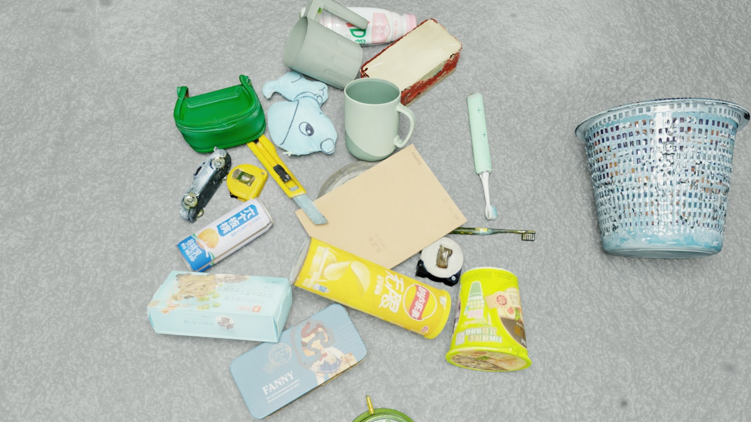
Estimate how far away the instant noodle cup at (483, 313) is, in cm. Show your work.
Edge pixels: (488, 267), (488, 371)
True size ≈ 14.4 cm
Apparent size = 371 − 267 = 104 px
Focal length ≈ 540 px
Distance from the camera = focal length × true size ÷ apparent size = 540 × 14.4 ÷ 104 = 74.8 cm
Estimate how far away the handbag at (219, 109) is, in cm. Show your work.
Edge pixels: (175, 123), (262, 106)
True size ≈ 13.8 cm
Apparent size = √((262 − 175)² + (123 − 106)²) = 89 px
Distance from the camera = focal length × true size ÷ apparent size = 540 × 13.8 ÷ 89 = 83.7 cm
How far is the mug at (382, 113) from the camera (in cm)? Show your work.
Edge pixels: (378, 78), (378, 161)
True size ≈ 12.5 cm
Apparent size = 161 − 78 = 83 px
Distance from the camera = focal length × true size ÷ apparent size = 540 × 12.5 ÷ 83 = 81.3 cm
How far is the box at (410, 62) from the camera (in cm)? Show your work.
Edge pixels: (361, 77), (436, 20)
True size ≈ 15.6 cm
Apparent size = √((436 − 361)² + (77 − 20)²) = 94 px
Distance from the camera = focal length × true size ÷ apparent size = 540 × 15.6 ÷ 94 = 89.6 cm
